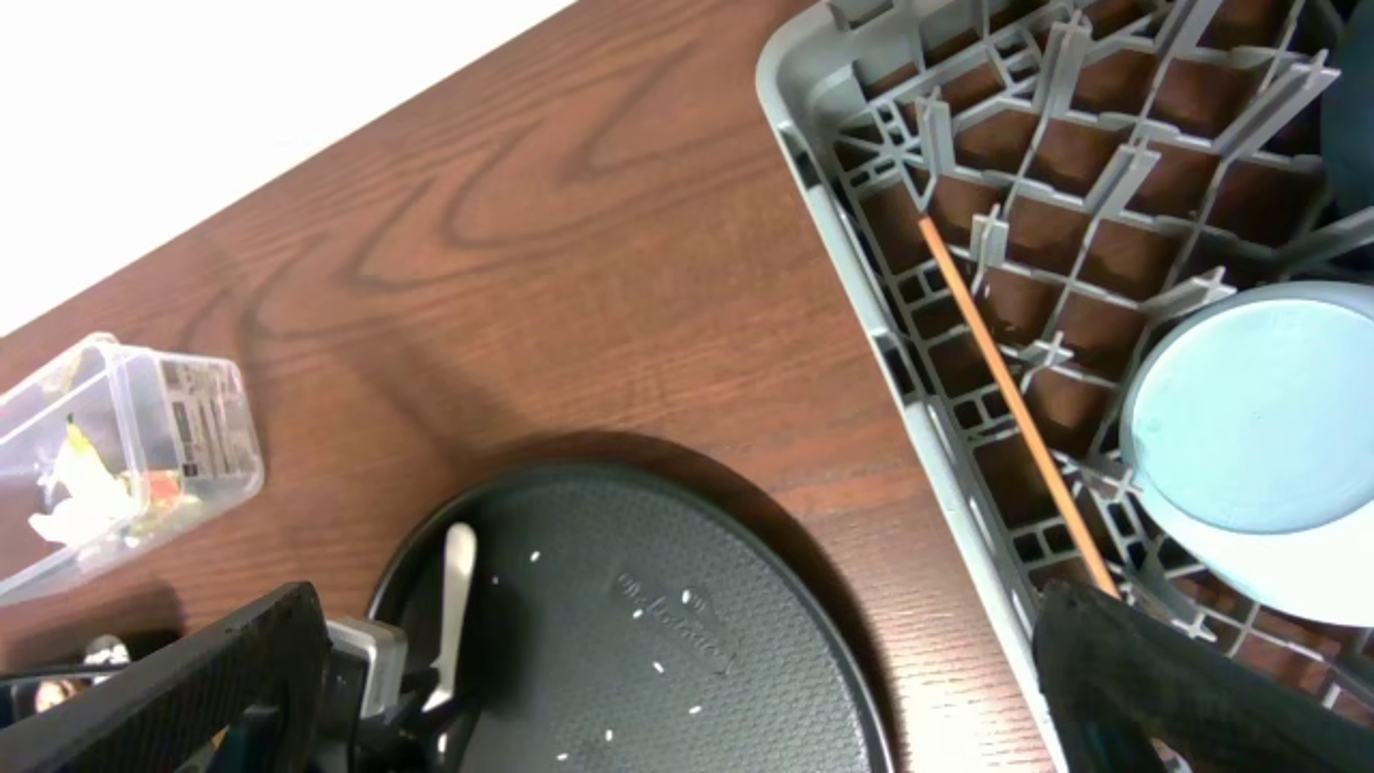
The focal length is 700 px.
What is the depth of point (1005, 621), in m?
0.25
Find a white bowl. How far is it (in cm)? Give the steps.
Pixel: (1248, 415)
Opposite edges: (1247, 293), (1247, 593)
Size in pixels = 593 - 293 = 300 px
Actual size: about 10.2 cm
Distance from the camera = focal length * actual size / size in pixels = 700 * 10.2 / 300 = 23.8 cm
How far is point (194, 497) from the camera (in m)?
0.48
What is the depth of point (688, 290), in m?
0.41
